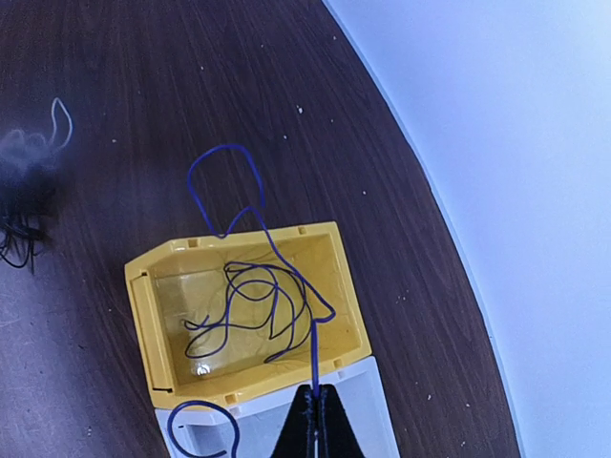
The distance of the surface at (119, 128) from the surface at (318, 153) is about 24.0 centimetres.
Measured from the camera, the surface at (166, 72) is 34.3 centimetres away.
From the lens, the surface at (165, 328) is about 23.9 centimetres away.
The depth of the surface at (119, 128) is 29.6 centimetres.
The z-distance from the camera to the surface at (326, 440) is 6.2 centimetres.
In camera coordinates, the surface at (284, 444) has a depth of 6.1 centimetres.
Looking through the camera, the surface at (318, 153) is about 40.3 centimetres away.
